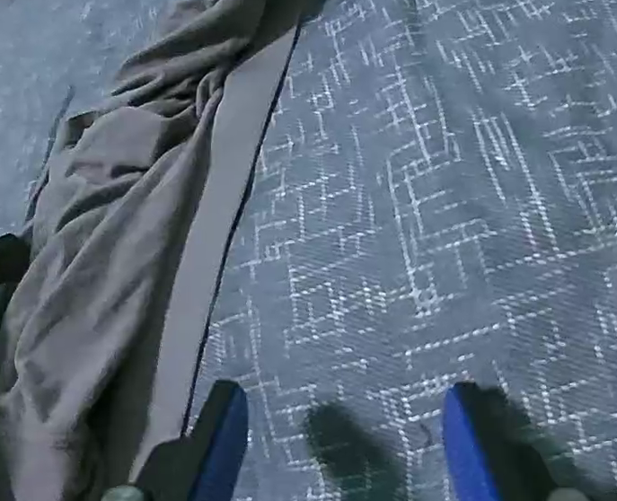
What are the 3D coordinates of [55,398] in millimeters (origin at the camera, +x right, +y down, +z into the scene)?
(-86, 49, 167)

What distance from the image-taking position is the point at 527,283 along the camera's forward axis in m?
0.12

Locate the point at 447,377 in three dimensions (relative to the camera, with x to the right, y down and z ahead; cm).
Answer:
(3.3, 3.0, 12.6)

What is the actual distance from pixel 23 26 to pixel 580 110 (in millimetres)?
571

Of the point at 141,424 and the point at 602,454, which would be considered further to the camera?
the point at 141,424

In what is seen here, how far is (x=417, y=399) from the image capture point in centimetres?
12.8

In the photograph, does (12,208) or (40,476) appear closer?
(40,476)

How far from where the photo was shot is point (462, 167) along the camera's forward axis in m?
0.15

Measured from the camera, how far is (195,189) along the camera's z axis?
199mm

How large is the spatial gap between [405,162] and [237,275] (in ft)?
0.20

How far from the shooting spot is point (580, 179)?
0.420 feet

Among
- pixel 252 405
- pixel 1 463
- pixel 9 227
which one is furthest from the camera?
pixel 9 227

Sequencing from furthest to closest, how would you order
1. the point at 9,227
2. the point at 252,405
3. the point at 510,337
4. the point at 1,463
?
the point at 9,227 > the point at 1,463 > the point at 252,405 > the point at 510,337

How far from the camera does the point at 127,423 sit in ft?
0.56

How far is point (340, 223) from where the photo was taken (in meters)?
0.16

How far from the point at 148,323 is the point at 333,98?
0.10 metres

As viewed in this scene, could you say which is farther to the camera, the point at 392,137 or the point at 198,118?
the point at 198,118

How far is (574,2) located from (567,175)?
68 mm

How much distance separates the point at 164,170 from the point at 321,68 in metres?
0.07

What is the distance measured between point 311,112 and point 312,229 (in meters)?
0.05

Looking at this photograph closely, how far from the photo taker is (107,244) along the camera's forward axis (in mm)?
186

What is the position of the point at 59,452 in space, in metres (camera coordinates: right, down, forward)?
(-0.083, 0.066, 0.160)

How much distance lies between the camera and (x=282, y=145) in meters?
0.19
